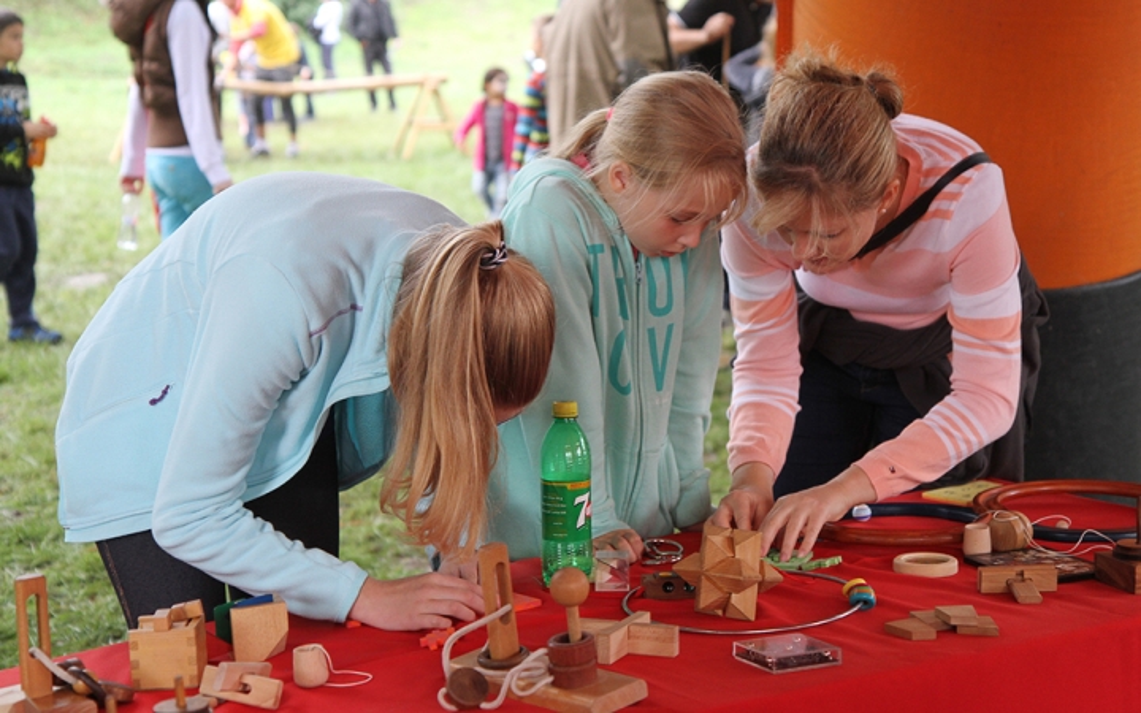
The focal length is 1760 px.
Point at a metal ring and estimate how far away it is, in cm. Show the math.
Position in the image: (756, 632)
Endpoints: (626, 613), (861, 607)
Size in the image = √((861 - 626)² + (613 - 607)²) = 235 px
Actual size ≈ 28.5 cm
Depth = focal length × actual size / size in the image = 1760 × 28.5 / 235 = 213.4 cm
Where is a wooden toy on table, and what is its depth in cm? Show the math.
Position in the image: (728, 572)
Endpoints: (705, 523), (751, 620)
Size in the image = √((751 - 705)² + (620 - 523)²) = 107 px
Actual size ≈ 13.4 cm
Depth = focal length × actual size / size in the image = 1760 × 13.4 / 107 = 220.4 cm
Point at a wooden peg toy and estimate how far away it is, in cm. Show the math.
Position in the image: (492, 602)
Endpoints: (492, 542), (504, 667)
Size in the image = √((504 - 492)² + (667 - 542)²) = 126 px
Actual size ≈ 14.4 cm
Depth = focal length × actual size / size in the image = 1760 × 14.4 / 126 = 201.1 cm
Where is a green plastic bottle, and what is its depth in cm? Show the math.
Position in the image: (566, 493)
Endpoints: (564, 401), (566, 566)
Size in the image = √((566 - 564)² + (566 - 401)²) = 165 px
Actual size ≈ 21.5 cm
Depth = focal length × actual size / size in the image = 1760 × 21.5 / 165 = 229.3 cm
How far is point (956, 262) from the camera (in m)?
2.582
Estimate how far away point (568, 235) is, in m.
2.468
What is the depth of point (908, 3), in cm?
317.0
